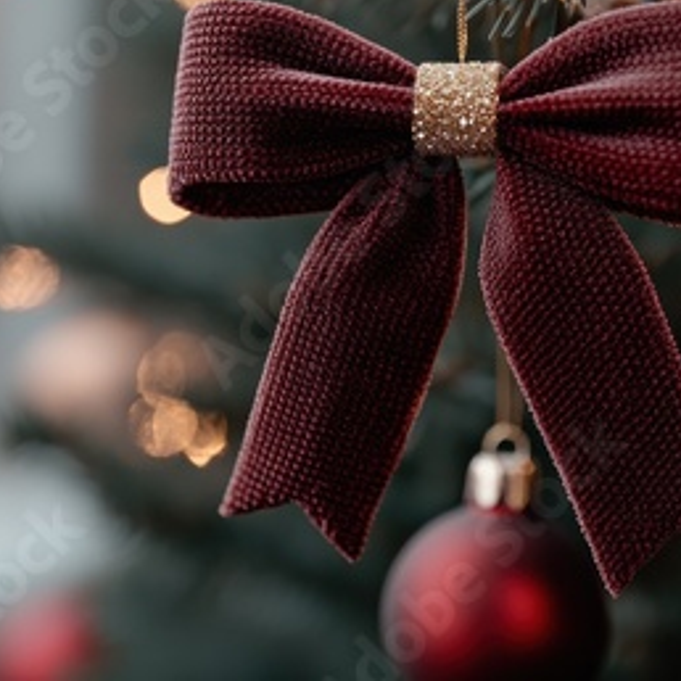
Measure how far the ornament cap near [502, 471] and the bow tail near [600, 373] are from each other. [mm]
That's roughly 86 millimetres.
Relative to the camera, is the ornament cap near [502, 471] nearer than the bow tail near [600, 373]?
No
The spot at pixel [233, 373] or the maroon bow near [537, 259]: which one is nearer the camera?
The maroon bow near [537, 259], it seems.
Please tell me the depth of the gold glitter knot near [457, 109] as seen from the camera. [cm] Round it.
Its depth is about 40 centimetres.
